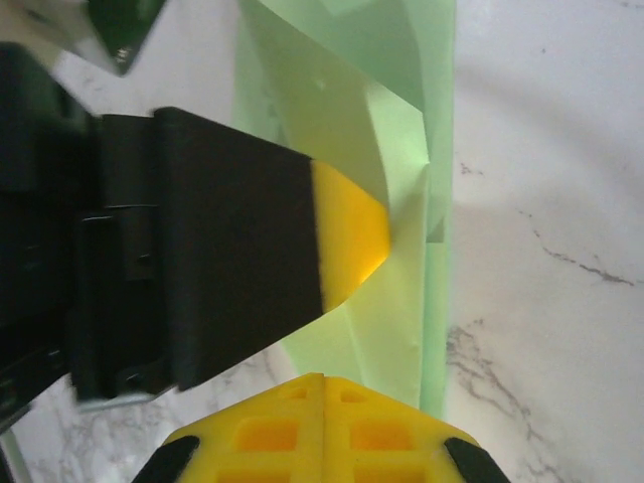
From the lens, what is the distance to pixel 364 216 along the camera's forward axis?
0.339ft

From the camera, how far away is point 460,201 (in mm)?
111

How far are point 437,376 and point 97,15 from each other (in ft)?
0.426

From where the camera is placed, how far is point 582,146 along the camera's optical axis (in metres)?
0.094

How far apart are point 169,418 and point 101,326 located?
12.8 cm

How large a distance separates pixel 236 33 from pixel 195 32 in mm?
32

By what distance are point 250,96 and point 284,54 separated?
0.022 meters

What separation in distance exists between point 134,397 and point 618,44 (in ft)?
0.439

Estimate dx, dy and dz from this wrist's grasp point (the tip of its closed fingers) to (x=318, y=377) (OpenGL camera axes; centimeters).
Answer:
(-0.1, 0.6, 0.5)

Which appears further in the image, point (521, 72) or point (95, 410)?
point (521, 72)

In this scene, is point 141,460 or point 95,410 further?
point 141,460

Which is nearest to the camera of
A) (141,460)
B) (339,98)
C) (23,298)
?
(23,298)

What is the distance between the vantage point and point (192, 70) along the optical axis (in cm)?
19.1

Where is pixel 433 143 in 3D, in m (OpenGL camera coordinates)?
(0.033, 0.030, -0.116)

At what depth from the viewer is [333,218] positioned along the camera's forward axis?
9.1cm

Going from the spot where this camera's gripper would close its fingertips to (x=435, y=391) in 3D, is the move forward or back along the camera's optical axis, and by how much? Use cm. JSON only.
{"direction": "forward", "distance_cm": 1.9}

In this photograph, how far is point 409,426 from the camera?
0.068 metres

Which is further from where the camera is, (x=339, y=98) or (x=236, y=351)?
(x=339, y=98)

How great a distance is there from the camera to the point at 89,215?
0.269ft

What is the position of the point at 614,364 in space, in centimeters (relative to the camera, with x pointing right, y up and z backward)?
(6.6, -2.7, -8.8)

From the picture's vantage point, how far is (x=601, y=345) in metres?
0.090

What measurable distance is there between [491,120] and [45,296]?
0.111 m

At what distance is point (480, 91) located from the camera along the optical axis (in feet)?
0.357

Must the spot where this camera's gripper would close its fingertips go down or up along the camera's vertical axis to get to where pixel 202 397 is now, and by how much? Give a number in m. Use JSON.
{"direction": "down", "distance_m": 0.032}

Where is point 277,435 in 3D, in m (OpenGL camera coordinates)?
(-0.008, -0.034, -0.071)

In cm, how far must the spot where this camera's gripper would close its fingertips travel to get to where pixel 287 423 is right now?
2.5

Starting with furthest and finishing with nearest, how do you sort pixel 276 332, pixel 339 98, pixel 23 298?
1. pixel 339 98
2. pixel 276 332
3. pixel 23 298
